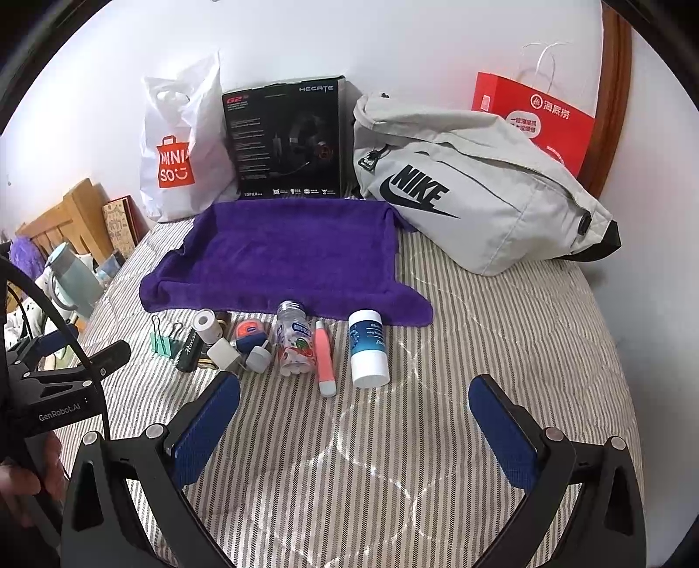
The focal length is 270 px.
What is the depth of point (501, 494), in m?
0.175
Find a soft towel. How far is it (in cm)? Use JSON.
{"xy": [253, 255], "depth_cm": 38.1}
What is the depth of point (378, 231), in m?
0.407
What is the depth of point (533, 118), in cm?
30.2
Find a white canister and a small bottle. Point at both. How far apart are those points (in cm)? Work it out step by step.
White canister: at (367, 346), depth ≈ 25.2 cm
Small bottle: at (295, 344), depth ≈ 25.4 cm
Offset across the image ≈ 7.0 cm
Depth offset = 25.4 − 25.2 = 0.2 cm
Straight-line distance = √(offset across the image² + depth offset²) = √(7.0² + 0.2²) = 7.0 cm
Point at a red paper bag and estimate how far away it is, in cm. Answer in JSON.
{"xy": [554, 125], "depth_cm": 29.8}
